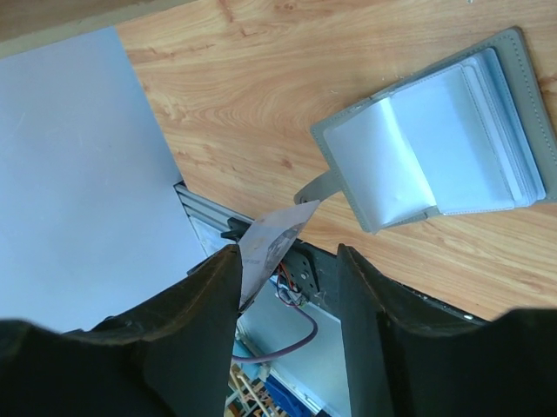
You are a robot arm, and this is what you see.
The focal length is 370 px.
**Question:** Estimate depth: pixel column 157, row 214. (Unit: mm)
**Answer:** About 767 mm

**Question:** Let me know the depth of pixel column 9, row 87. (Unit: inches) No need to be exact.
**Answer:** About 22 in

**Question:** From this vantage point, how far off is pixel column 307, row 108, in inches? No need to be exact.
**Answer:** About 14 in

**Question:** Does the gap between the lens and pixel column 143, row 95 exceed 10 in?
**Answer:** Yes

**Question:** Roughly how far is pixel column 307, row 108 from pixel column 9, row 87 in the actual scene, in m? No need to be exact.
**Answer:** About 0.49 m

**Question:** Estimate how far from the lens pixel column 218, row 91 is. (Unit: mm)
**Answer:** About 452 mm

